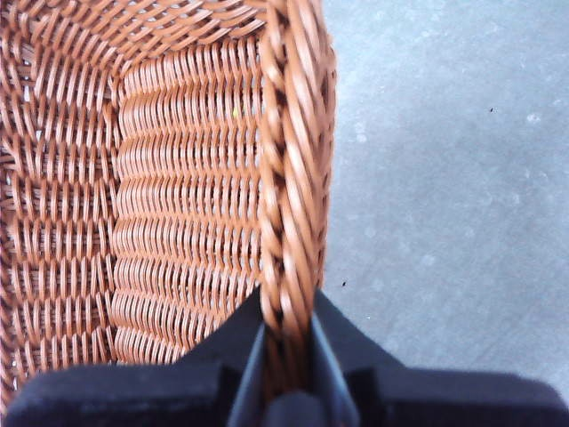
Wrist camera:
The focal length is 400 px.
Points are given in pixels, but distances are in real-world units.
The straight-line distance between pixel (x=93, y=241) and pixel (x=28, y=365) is 2.8 inches.
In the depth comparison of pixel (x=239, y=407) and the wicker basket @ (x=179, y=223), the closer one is pixel (x=239, y=407).
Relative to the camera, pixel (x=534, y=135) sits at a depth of 15.7 inches.
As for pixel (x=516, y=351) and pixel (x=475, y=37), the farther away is pixel (x=475, y=37).
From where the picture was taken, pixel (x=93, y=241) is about 9.0 inches away.
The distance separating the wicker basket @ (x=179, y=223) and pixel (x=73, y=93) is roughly 3.8 inches.
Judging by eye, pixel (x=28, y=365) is 8.2 inches from the camera.
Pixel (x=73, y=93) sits 8.7 inches from the camera.
